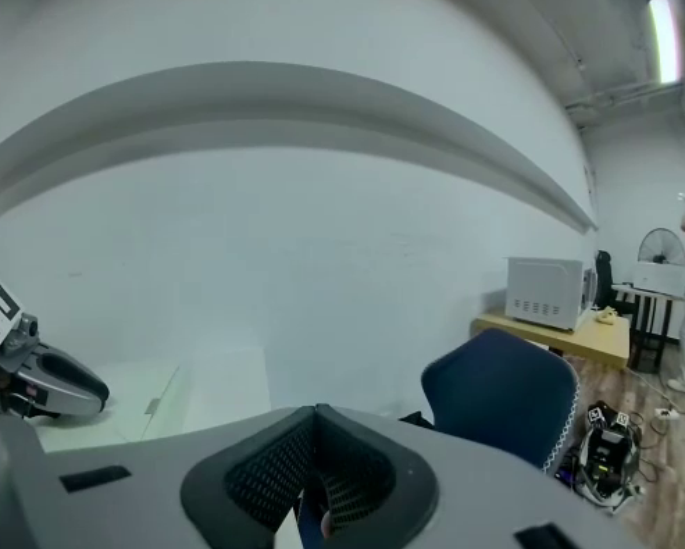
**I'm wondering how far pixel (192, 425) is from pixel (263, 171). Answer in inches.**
Roughly 23.3 in.

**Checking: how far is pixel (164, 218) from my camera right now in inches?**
Roughly 16.7 in.

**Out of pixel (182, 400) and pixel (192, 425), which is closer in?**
Pixel (192, 425).

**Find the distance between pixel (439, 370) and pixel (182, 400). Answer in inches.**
Roughly 24.1 in.

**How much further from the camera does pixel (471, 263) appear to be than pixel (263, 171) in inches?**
Roughly 13.0 in.

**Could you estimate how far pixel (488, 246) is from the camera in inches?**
Roughly 35.6 in.

